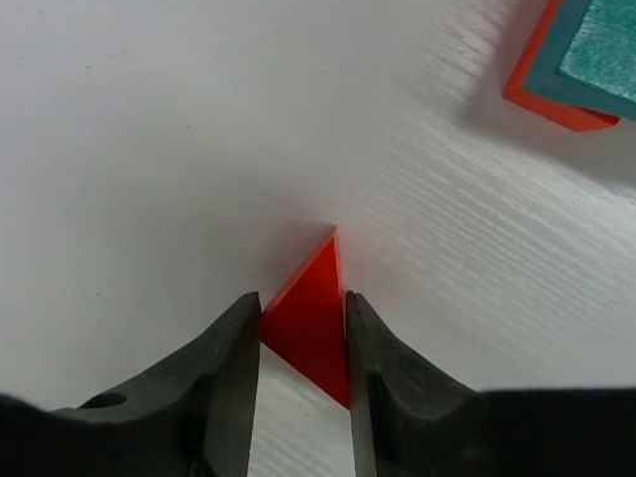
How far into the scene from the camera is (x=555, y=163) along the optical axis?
0.146 metres

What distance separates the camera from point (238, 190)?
159mm

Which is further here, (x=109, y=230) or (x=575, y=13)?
(x=109, y=230)

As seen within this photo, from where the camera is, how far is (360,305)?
5.18 inches

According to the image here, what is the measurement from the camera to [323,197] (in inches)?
6.14

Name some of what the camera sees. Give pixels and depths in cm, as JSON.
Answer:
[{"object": "red triangular wedge", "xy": [309, 320], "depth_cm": 13.8}]

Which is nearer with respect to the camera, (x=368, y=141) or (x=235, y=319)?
(x=235, y=319)

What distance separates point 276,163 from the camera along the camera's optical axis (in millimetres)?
156

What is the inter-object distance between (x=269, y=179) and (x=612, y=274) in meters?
0.109

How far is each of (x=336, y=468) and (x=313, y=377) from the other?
5.2 centimetres

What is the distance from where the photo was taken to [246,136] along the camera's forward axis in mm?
156

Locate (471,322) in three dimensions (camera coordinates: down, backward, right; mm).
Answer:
(27, -157, 48)

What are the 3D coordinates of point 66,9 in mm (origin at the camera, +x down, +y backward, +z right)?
(-71, -155, -78)

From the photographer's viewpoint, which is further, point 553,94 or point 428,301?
point 428,301

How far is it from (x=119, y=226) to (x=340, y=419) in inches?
3.83

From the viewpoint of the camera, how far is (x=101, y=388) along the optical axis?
0.576 ft

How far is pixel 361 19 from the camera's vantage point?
5.76 inches

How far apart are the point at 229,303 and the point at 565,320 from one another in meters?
0.106
